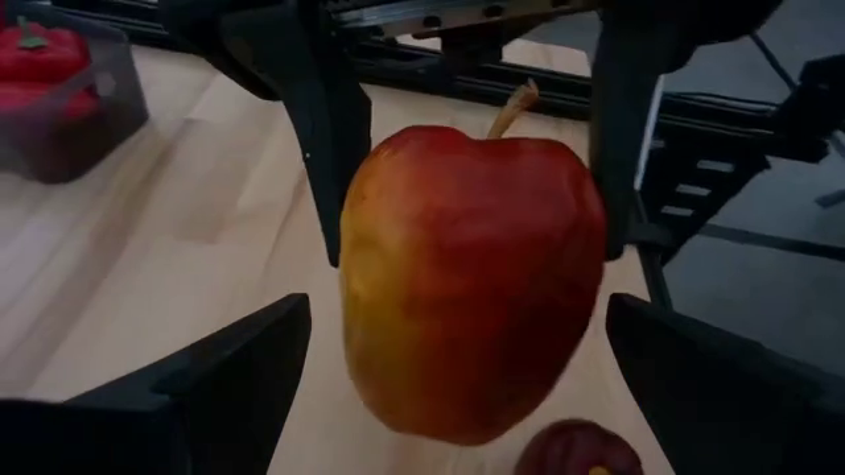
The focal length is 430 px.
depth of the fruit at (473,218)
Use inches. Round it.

4

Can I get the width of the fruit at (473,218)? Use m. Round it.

0.06

